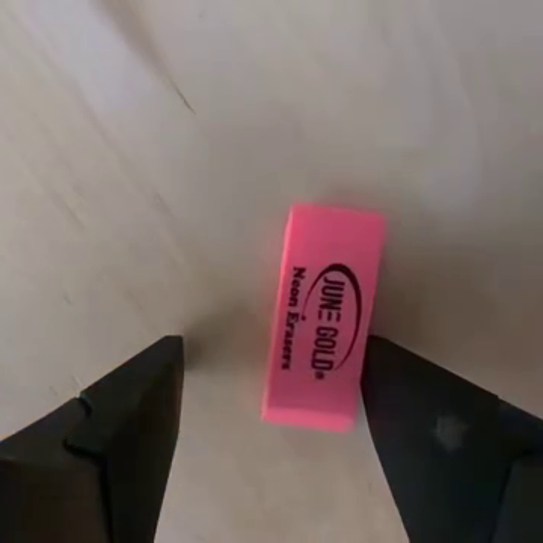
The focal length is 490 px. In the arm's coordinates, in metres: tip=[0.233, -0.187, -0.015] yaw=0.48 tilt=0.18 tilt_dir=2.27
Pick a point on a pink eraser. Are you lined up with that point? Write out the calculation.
Pink eraser: pixel (323, 319)
Spot straight below the gripper: (280, 360)
Offset right in the image ≈ 0.007 m
Offset up in the image ≈ 0.012 m
Image right, in the arm's axes = (cos(yaw), sin(yaw)) = (cos(0.48), sin(0.48)) = (0.887, 0.462)
Image up, in the arm's axes = (-sin(yaw), cos(yaw)) = (-0.462, 0.887)
Move = offset right × image right + offset up × image up = 0.007 × (0.887, 0.462) + 0.012 × (-0.462, 0.887) = (0.001, 0.014) m
Target = tip + move = (0.233, -0.187) + (0.001, 0.014) = (0.234, -0.173) m
Distance to move = √(0.001² + 0.014²) = 0.014 m
Lined up (within 0.02 m)? 0.014 < 0.02, so yes
